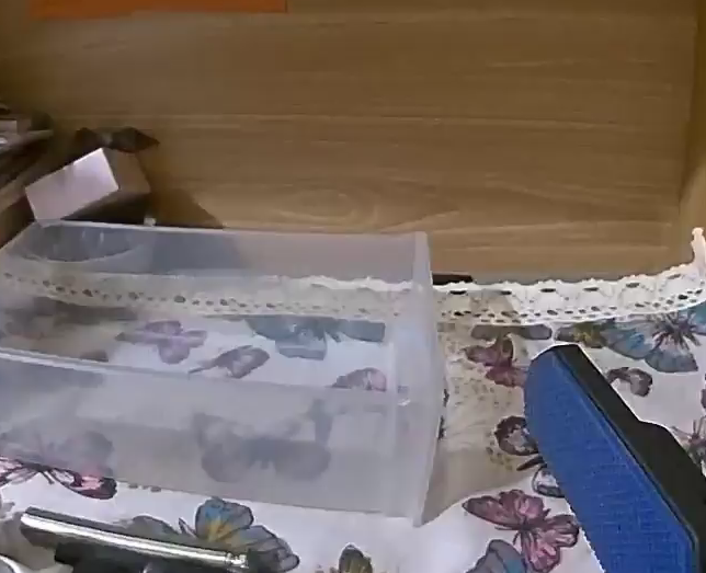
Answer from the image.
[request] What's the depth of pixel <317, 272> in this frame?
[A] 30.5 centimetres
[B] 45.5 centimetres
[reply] [B]
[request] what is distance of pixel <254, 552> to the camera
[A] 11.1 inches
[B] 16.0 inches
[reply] [A]
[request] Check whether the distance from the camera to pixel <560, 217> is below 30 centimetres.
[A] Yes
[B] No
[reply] [B]
